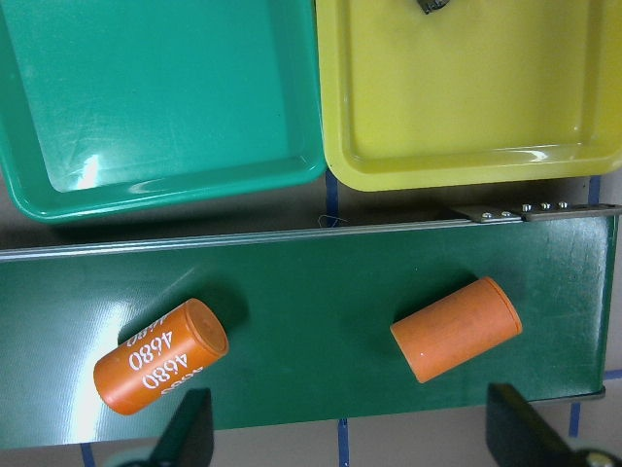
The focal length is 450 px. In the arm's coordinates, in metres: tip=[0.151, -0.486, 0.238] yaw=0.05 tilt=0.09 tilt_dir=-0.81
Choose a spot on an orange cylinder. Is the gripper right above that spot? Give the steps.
Orange cylinder: at (180, 344)
Spot straight below the gripper: (315, 275)
Error right in the image ≈ -0.092 m
Error up in the image ≈ -0.034 m
Image right, in the arm's axes = (cos(yaw), sin(yaw)) = (cos(0.05), sin(0.05)) = (0.999, 0.050)
Image up, in the arm's axes = (-sin(yaw), cos(yaw)) = (-0.050, 0.999)
Move = error right × image right + error up × image up = -0.092 × (0.999, 0.050) + (-0.034) × (-0.050, 0.999) = (-0.090, -0.039) m
Goal = tip + move = (0.151, -0.486) + (-0.090, -0.039) = (0.061, -0.525) m
Distance to move = √((-0.090)² + (-0.039)²) = 0.098 m
Lined up (within 0.02 m)? 0.098 ≥ 0.02, so no
